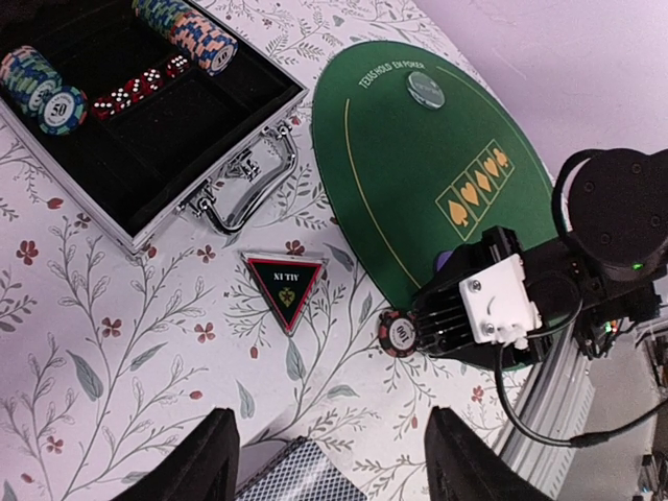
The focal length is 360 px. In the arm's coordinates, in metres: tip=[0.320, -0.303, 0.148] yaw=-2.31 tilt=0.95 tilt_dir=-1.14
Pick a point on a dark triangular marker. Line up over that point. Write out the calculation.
Dark triangular marker: at (286, 281)
Going straight down, the gripper lands at: (228, 403)
Offset right in the image ≈ 0.037 m
Offset up in the image ≈ 0.089 m
Image right, in the arm's axes = (cos(yaw), sin(yaw)) = (cos(-2.31), sin(-2.31)) = (-0.674, -0.739)
Image up, in the arm's axes = (-sin(yaw), cos(yaw)) = (0.739, -0.674)
Move = offset right × image right + offset up × image up = 0.037 × (-0.674, -0.739) + 0.089 × (0.739, -0.674) = (0.041, -0.087) m
Goal = tip + move = (0.320, -0.303) + (0.041, -0.087) = (0.361, -0.390) m
Distance to move = √(0.041² + (-0.087)²) = 0.096 m
Already lined up (within 0.02 m)? 0.096 ≥ 0.02, so no
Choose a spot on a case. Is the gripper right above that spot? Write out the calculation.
Case: at (144, 166)
Going straight down, the gripper lands at: (228, 403)
Offset right in the image ≈ -0.079 m
Offset up in the image ≈ 0.146 m
Image right, in the arm's axes = (cos(yaw), sin(yaw)) = (cos(-2.31), sin(-2.31)) = (-0.674, -0.739)
Image up, in the arm's axes = (-sin(yaw), cos(yaw)) = (0.739, -0.674)
Move = offset right × image right + offset up × image up = -0.079 × (-0.674, -0.739) + 0.146 × (0.739, -0.674) = (0.161, -0.040) m
Goal = tip + move = (0.320, -0.303) + (0.161, -0.040) = (0.481, -0.343) m
Distance to move = √(0.161² + (-0.040)²) = 0.166 m
Lined up (within 0.02 m)? 0.166 ≥ 0.02, so no
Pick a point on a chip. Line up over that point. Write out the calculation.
Chip: at (398, 336)
Going straight down, the gripper lands at: (228, 403)
Offset right in the image ≈ 0.133 m
Offset up in the image ≈ 0.053 m
Image right, in the arm's axes = (cos(yaw), sin(yaw)) = (cos(-2.31), sin(-2.31)) = (-0.674, -0.739)
Image up, in the arm's axes = (-sin(yaw), cos(yaw)) = (0.739, -0.674)
Move = offset right × image right + offset up × image up = 0.133 × (-0.674, -0.739) + 0.053 × (0.739, -0.674) = (-0.050, -0.134) m
Goal = tip + move = (0.320, -0.303) + (-0.050, -0.134) = (0.270, -0.437) m
Distance to move = √((-0.050)² + (-0.134)²) = 0.143 m
Already lined up (within 0.02 m)? 0.143 ≥ 0.02, so no
